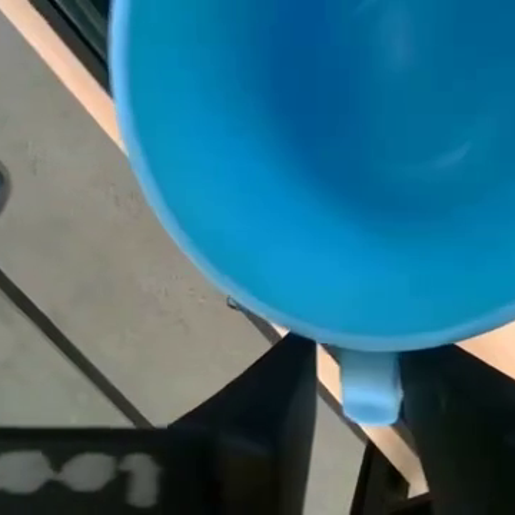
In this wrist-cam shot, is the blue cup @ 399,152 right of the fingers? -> Yes.
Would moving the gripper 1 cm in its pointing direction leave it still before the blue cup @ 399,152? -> Yes.
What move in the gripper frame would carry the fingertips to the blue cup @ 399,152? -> Right by 1.0 cm, up by 4.1 cm, forward by 2.5 cm.
